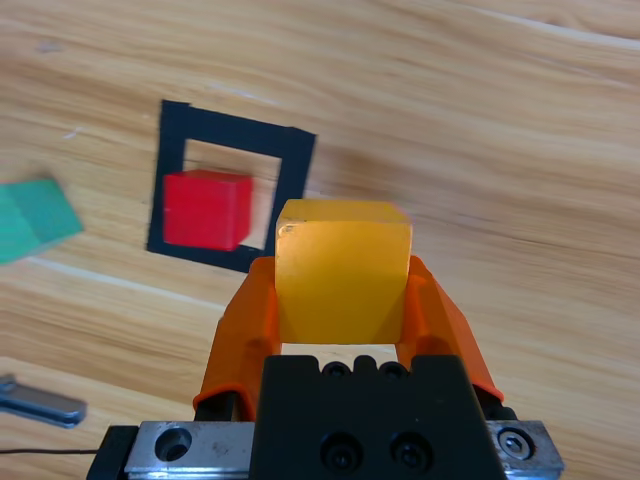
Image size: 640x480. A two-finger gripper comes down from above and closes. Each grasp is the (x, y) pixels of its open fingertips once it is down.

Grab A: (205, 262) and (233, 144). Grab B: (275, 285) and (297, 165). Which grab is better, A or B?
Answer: A

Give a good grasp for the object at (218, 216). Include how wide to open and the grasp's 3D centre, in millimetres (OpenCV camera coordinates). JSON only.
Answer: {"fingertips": [[209, 263], [227, 143]], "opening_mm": 79, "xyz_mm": [-65, -27, 249]}

